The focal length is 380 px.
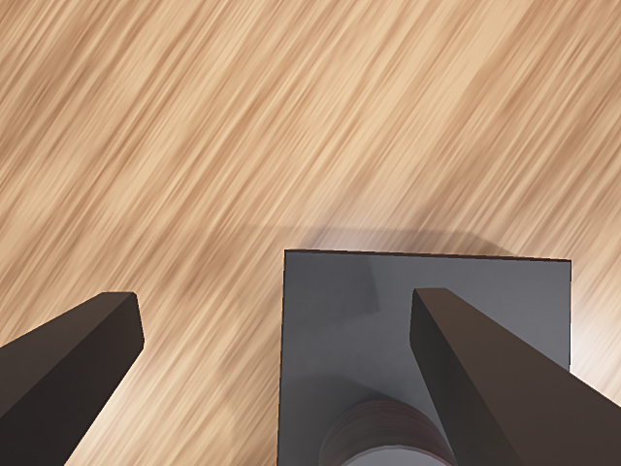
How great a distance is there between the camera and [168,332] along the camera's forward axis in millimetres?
155

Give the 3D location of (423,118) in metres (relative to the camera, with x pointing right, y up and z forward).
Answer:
(0.045, 0.046, 0.151)

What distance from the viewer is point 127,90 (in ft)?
0.523

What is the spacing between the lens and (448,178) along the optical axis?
0.489 ft

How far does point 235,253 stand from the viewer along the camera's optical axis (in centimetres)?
15.4

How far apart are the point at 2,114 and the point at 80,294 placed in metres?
0.086

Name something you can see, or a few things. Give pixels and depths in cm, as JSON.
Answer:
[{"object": "box", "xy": [371, 326], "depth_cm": 11.7}]

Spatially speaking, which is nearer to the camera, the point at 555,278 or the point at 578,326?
the point at 555,278

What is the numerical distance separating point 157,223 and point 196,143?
0.122ft

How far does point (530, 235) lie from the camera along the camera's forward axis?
146 mm

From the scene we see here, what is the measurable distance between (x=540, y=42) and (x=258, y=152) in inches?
4.74

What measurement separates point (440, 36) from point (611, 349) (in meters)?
0.138

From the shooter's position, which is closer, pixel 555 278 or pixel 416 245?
pixel 555 278

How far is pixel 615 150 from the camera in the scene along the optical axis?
0.476ft

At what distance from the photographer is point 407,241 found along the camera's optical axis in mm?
149

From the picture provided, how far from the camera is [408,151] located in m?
0.151

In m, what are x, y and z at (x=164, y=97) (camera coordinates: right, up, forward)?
(-0.062, 0.057, 0.158)
